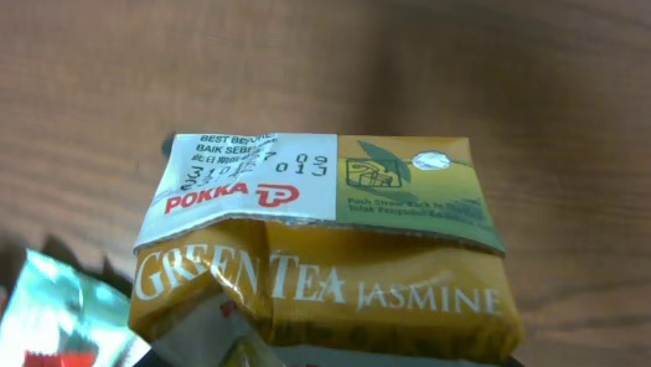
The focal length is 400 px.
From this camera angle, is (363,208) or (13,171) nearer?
(363,208)

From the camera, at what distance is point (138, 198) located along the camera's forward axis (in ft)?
0.82

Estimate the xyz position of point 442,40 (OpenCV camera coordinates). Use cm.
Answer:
(7.6, -9.3, 26.1)

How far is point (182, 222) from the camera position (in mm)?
62

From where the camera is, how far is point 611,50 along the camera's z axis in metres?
0.27

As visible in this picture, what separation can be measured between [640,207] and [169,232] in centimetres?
31.6

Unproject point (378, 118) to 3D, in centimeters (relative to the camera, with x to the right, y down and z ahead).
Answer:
(3.4, -4.2, 25.9)

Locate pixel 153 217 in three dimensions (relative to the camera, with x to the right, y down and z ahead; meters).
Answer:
(-0.028, 0.006, 0.065)

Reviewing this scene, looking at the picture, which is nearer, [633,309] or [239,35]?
[239,35]

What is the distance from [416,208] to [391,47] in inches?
8.52

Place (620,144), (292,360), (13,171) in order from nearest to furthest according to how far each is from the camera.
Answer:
(292,360) → (13,171) → (620,144)

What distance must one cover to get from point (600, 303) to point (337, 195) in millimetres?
286

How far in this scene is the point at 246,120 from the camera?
25.3 cm

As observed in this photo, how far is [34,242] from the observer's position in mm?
246

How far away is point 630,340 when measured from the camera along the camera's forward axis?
0.28 metres

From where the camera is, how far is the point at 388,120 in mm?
260

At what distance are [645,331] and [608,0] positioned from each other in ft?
0.73

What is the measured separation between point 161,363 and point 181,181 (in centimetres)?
3.0

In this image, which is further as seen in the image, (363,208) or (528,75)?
(528,75)

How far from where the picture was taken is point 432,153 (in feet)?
0.26

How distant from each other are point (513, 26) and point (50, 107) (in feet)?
0.99

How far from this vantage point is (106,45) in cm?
24.5

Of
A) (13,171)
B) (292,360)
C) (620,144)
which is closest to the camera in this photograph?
(292,360)
